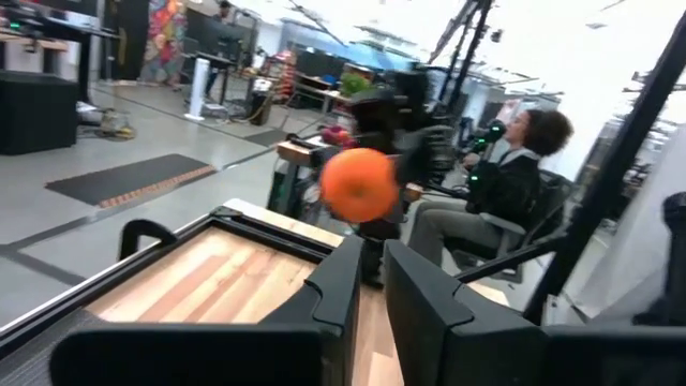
Question: Point (233, 132) further away than point (102, 355)? True or false?
Answer: true

Question: Of the two, point (77, 201) and point (209, 174), which is closest to the camera? Tell me briefly.
Answer: point (77, 201)

Question: Nearer to camera: point (665, 162), or point (97, 229)? Tell me briefly.
Answer: Point (97, 229), by the look of it.

Question: What distance is there between point (209, 174) and point (102, 355) in m? Round it. Tell me briefly.
Answer: ~3.5 m

Question: Next, the distance between point (665, 162) and point (661, 339). In m, please. Round it. Tell me briefly.
Answer: Approximately 3.5 m.

Question: Not the pixel distance, the real one: how far is point (233, 132) from point (97, 229) in m? Round it. Tell me briefly.
Answer: My estimate is 3.1 m.

Question: Is point (661, 339) at less than 0.02 m from the camera? True or false?
Answer: false

